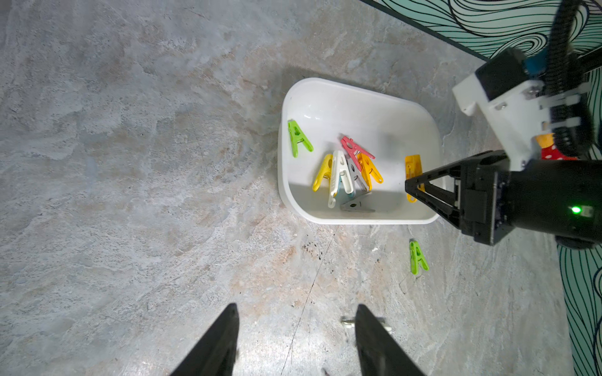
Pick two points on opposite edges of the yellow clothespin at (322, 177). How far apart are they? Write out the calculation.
Physical size: about 5.4 cm
Edges: (317, 189), (332, 155)
Apparent size = sqrt((332 - 317)^2 + (189 - 155)^2) = 37 px
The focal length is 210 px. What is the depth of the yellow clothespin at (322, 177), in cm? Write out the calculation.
Distance = focal length * physical size / apparent size = 210 * 5.4 / 37 = 30.6 cm
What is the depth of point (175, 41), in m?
0.27
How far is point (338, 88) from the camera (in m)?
0.27
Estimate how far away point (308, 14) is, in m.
0.35
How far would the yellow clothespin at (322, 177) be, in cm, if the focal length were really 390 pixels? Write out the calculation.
Distance = focal length * physical size / apparent size = 390 * 5.4 / 37 = 56.9 cm
